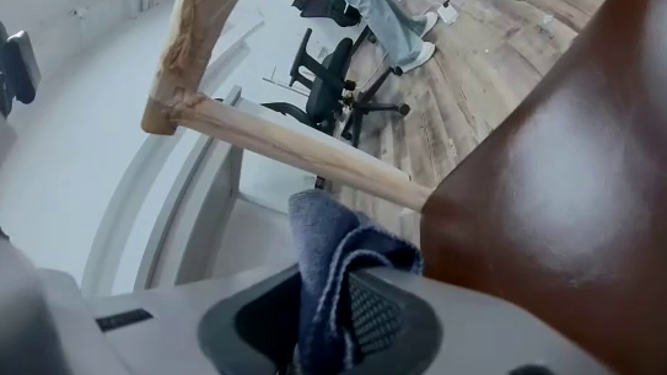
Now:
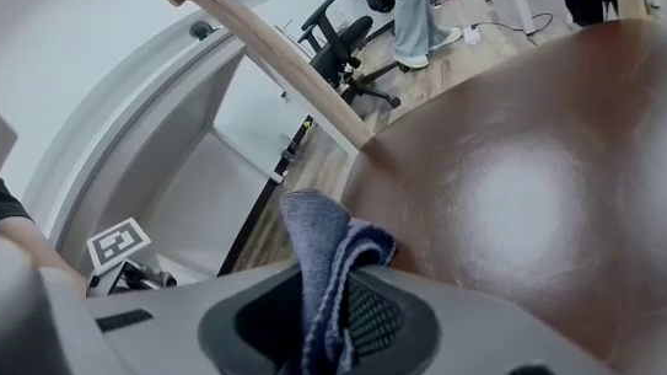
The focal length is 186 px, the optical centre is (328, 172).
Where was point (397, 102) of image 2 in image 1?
[406, 108]
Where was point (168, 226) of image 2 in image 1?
hidden
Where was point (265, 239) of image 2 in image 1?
hidden
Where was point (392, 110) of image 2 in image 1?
[404, 117]
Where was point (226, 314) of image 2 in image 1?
on the gripper
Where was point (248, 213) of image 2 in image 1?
hidden
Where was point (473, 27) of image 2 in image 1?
[446, 5]
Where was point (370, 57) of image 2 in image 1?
[359, 70]
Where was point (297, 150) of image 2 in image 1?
[325, 185]
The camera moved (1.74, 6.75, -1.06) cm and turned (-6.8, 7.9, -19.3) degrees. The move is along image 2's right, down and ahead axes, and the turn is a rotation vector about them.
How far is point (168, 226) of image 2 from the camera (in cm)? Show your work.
Same point in image 1: hidden, so can't triangulate
Depth by eye ≈ 96.2 cm
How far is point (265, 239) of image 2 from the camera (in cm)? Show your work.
Same point in image 1: hidden, so can't triangulate
Depth by eye ≈ 113.7 cm
